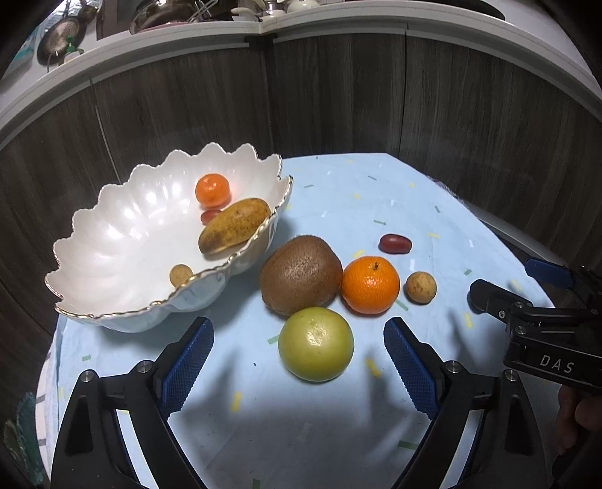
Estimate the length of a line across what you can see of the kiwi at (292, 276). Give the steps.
Actual span ≈ 6.2 cm
Edges: (259, 287), (340, 261)
Apparent span = √((340 - 259)² + (287 - 261)²) = 85 px
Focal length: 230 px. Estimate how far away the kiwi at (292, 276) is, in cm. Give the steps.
Depth = focal length × actual span / apparent span = 230 × 6.2 / 85 = 16.8 cm
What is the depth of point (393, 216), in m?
0.263
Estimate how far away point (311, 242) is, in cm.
16.9
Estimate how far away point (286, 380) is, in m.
0.141
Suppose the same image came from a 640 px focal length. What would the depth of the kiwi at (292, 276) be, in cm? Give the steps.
Depth = focal length × actual span / apparent span = 640 × 6.2 / 85 = 46.7 cm
